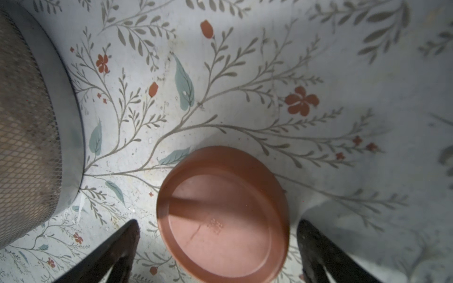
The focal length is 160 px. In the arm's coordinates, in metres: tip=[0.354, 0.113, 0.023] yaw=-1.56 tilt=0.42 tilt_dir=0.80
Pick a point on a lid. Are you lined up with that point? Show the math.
Lid: at (222, 212)
Where the gripper would land: (220, 229)
Error right in the image ~ 0.003 m
Error up in the image ~ 0.015 m
Image right, in the arm's axes = (cos(yaw), sin(yaw)) = (cos(-1.56), sin(-1.56)) = (0.011, -1.000)
Image up, in the arm's axes = (-sin(yaw), cos(yaw)) = (1.000, 0.011)
Move = error right * image right + error up * image up = 0.003 * (0.011, -1.000) + 0.015 * (1.000, 0.011) = (0.015, -0.003) m
Target = tip + move = (0.354, 0.113) + (0.015, -0.003) = (0.369, 0.110) m
Distance to move = sqrt(0.015**2 + (-0.003)**2) = 0.015 m
Lined up (within 0.02 m)? 0.015 < 0.02, so yes
